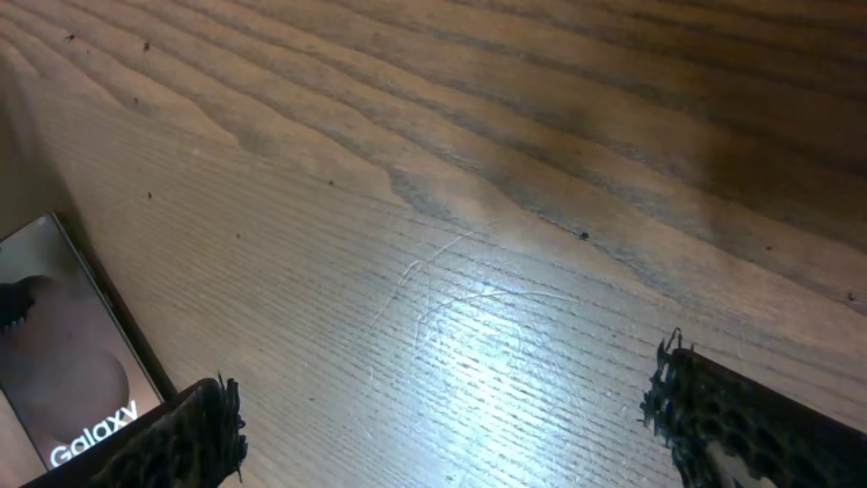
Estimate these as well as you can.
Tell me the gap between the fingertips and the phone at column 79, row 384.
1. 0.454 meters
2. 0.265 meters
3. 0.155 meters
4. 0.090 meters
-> 2
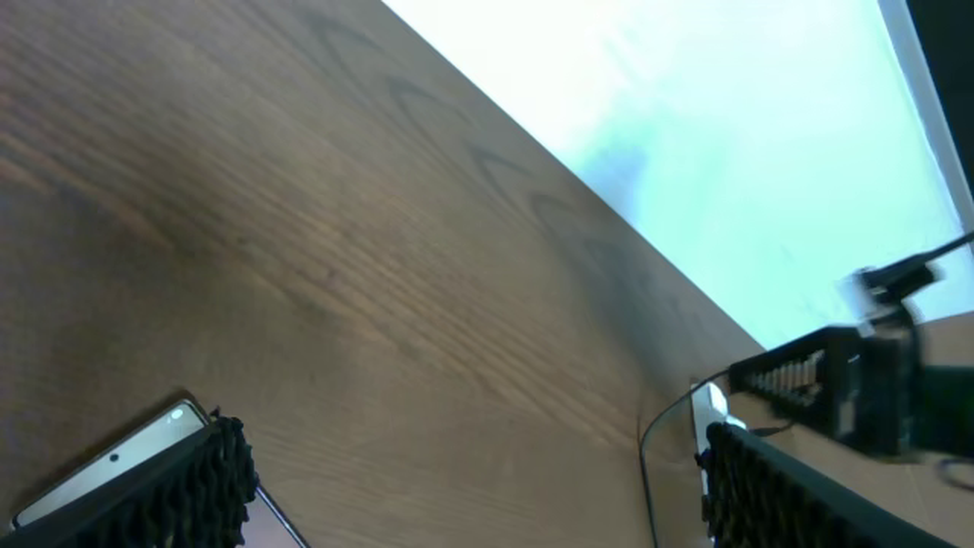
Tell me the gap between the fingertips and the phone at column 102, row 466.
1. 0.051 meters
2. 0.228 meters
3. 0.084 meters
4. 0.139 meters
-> 2
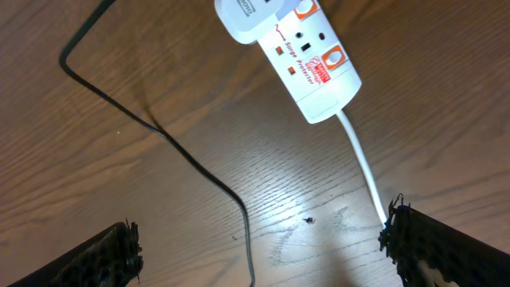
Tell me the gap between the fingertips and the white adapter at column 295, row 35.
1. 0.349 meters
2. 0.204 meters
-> 2
